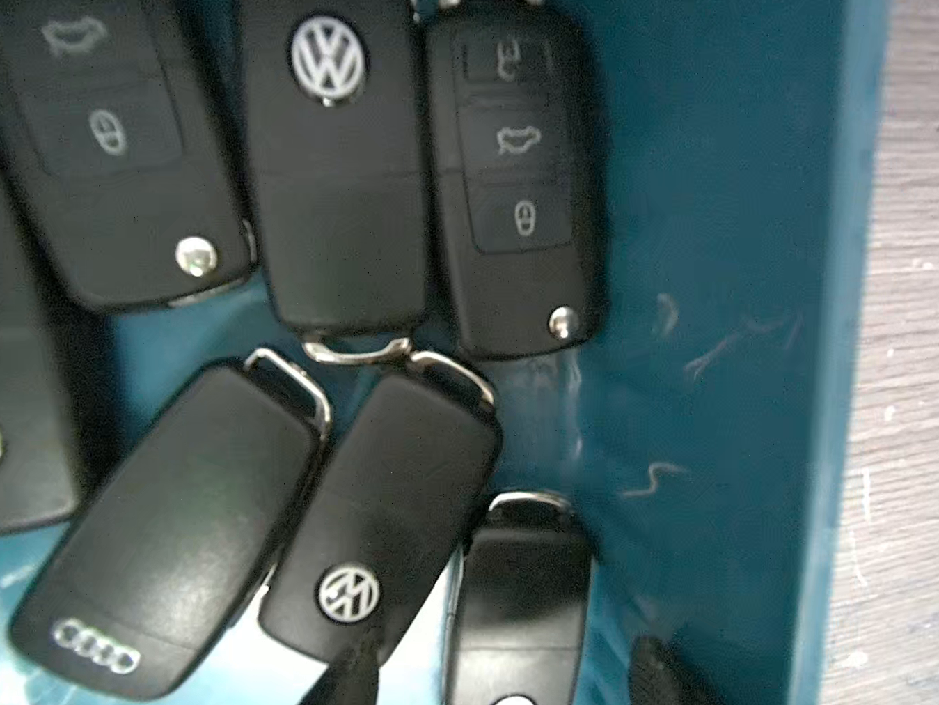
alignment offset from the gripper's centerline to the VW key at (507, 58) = 0.3 cm to the left, 10.0 cm up.
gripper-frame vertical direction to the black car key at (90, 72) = Up.
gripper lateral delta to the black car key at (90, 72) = 6.8 cm to the left.
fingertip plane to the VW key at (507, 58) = 3.9 cm.
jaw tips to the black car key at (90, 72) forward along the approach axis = 2.3 cm.
